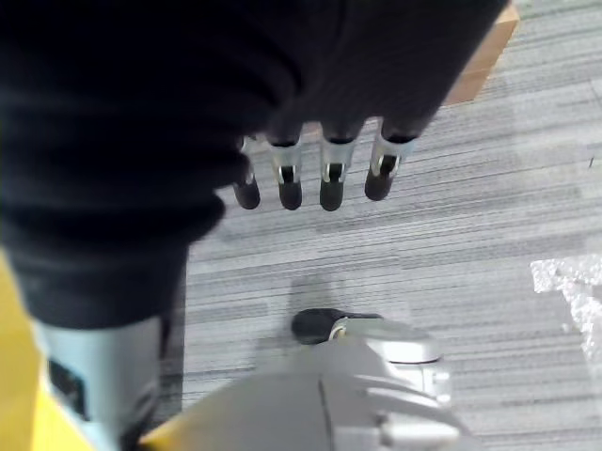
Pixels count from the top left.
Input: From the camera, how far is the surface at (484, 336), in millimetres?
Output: Its depth is about 522 mm.
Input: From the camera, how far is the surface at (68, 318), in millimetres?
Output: Its depth is about 48 mm.
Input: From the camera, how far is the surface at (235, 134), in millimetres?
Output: Its depth is about 61 mm.
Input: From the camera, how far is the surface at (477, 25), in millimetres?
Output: Its depth is about 64 mm.
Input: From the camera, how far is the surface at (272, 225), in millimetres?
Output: Its depth is about 612 mm.
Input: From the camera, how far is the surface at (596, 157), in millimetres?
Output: Its depth is about 572 mm.
